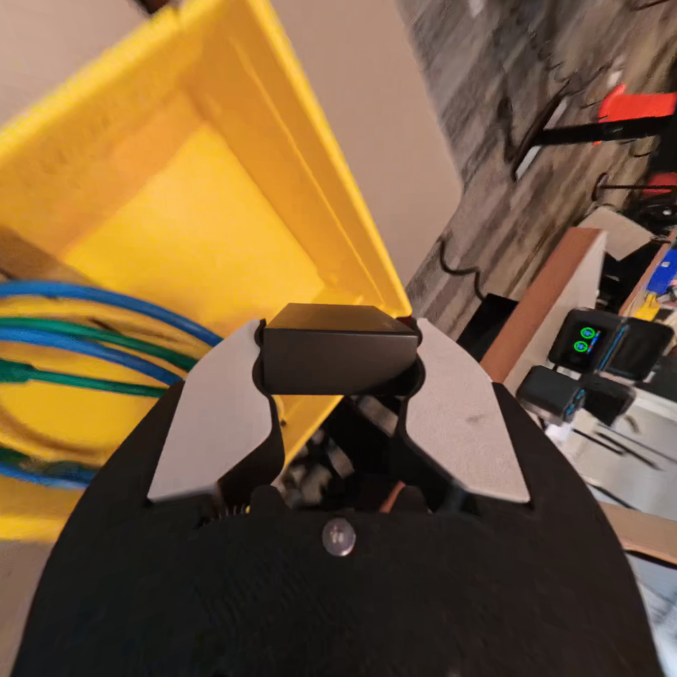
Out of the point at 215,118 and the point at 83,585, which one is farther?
the point at 215,118

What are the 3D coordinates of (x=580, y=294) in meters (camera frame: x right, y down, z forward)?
(0.303, -0.055, 0.355)

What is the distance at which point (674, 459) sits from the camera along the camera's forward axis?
167.11 inches

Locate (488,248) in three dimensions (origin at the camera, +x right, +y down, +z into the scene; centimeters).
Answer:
(98.5, -59.0, 186.9)

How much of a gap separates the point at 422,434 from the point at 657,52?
4.187 m

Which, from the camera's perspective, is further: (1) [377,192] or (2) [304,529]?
(1) [377,192]

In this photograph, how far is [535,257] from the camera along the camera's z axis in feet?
7.881

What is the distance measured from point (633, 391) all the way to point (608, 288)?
3.295 metres

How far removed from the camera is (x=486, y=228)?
1762 mm

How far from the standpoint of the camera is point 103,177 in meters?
0.169

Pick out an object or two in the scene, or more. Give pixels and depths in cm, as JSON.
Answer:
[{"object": "black switch", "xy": [337, 358], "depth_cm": 9.7}, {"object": "yellow bin", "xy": [204, 204], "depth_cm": 20.9}]

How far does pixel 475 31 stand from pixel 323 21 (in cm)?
148.2

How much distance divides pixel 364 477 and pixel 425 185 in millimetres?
383

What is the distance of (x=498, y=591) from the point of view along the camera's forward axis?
0.044 metres

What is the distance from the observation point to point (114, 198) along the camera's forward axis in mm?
177

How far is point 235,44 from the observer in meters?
0.128

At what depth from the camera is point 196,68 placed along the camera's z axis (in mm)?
154

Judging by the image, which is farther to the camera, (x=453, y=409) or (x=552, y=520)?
(x=453, y=409)
